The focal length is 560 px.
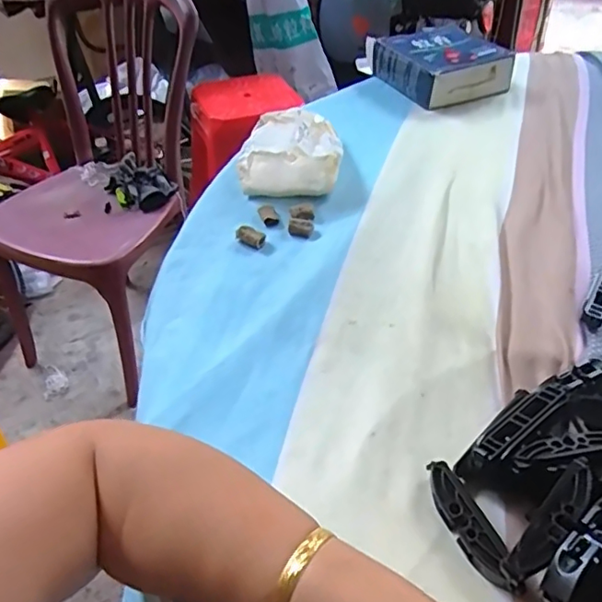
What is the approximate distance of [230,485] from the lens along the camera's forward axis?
0.942ft

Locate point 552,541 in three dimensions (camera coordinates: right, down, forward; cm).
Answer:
(13.0, 12.4, 29.1)

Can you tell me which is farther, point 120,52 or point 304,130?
point 120,52

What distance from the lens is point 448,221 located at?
56.3 cm

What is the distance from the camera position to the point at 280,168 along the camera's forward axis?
58.5cm

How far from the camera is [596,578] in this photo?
0.908 feet

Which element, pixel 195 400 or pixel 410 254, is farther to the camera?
pixel 410 254

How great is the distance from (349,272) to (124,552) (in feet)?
0.991

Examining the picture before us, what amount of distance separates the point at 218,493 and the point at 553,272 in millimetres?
364

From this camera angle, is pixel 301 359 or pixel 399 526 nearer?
pixel 399 526

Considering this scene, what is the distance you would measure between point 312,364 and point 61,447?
0.192 m

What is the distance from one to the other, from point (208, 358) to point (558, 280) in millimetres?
306

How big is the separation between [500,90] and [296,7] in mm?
1629

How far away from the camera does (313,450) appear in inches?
14.54

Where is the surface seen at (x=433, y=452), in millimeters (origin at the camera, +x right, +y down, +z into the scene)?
(86, 99, 369)

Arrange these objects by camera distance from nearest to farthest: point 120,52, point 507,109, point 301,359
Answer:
1. point 301,359
2. point 507,109
3. point 120,52

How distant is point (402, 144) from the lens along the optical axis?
26.98 inches

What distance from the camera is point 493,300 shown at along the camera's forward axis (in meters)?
0.474

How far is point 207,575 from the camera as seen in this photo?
0.264 m

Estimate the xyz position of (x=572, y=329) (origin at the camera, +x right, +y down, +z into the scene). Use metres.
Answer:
(0.214, 0.022, 0.447)

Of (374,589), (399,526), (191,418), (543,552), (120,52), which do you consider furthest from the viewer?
(120,52)

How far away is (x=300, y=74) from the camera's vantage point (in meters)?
2.390
